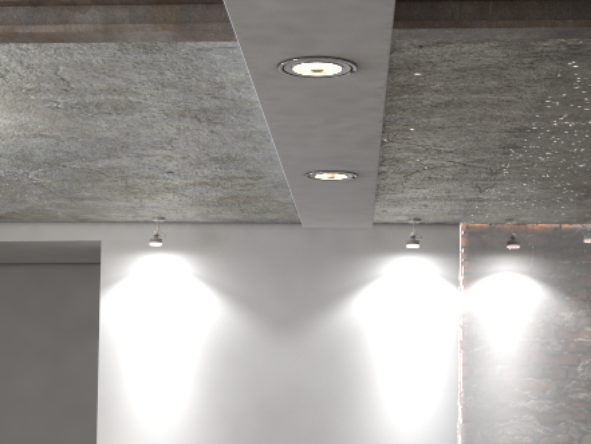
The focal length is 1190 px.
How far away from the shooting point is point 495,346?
205 inches

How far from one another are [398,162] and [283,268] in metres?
2.12

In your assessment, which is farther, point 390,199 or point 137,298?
point 137,298

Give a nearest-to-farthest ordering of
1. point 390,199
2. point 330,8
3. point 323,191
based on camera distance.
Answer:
point 330,8, point 323,191, point 390,199

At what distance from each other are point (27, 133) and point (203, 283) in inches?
106

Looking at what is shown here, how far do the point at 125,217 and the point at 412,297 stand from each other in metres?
1.78

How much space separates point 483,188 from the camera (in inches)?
231

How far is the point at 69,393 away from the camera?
8526 millimetres

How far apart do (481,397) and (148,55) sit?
2.88 m

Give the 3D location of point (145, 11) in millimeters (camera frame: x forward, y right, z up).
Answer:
(3042, -379, 527)

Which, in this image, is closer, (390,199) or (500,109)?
(500,109)

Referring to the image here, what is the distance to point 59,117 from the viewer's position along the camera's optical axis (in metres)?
4.39

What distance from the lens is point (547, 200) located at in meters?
3.87

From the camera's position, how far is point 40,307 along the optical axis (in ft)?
28.3

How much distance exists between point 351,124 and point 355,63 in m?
0.72

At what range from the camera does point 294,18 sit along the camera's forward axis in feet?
8.92

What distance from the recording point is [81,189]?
239 inches

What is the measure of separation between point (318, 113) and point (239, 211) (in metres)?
3.14

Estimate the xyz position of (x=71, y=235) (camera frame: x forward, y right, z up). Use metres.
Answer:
(7.29, -1.38, -0.08)

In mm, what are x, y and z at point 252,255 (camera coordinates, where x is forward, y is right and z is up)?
(7215, -261, -205)

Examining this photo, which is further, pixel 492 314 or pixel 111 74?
pixel 492 314

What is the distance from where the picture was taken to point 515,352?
4549 mm

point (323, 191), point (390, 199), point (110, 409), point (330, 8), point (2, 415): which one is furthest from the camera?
point (2, 415)
